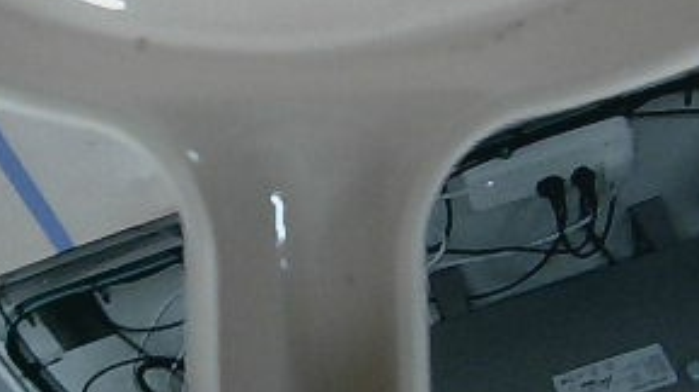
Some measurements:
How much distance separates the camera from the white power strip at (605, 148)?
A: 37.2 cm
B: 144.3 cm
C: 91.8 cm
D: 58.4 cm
B
